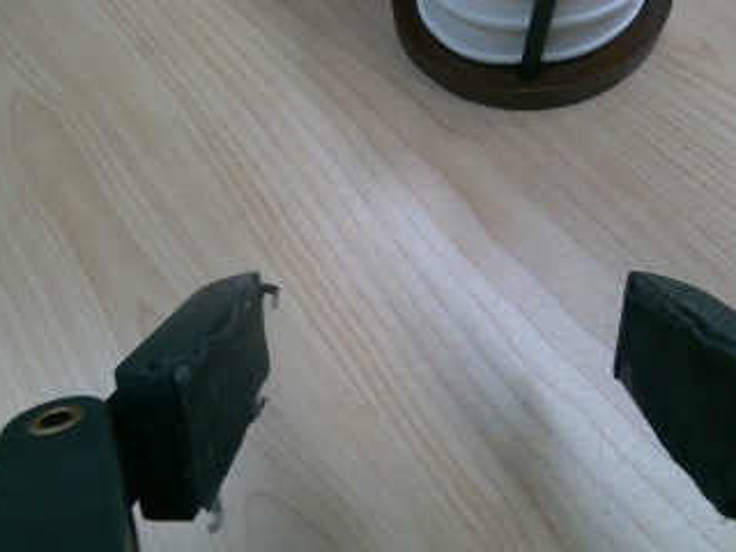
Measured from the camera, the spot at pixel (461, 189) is 18 centimetres away.
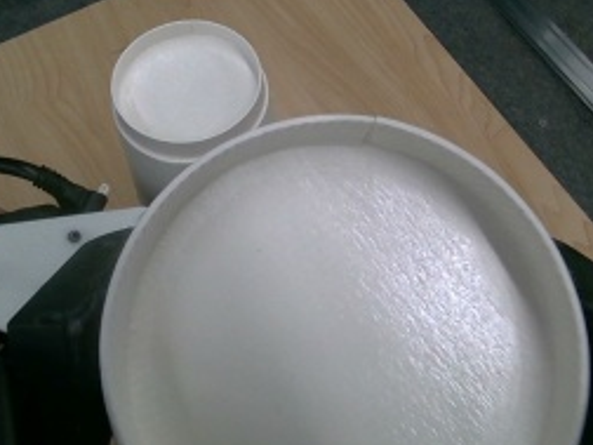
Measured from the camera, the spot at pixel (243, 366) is 7 centimetres away.
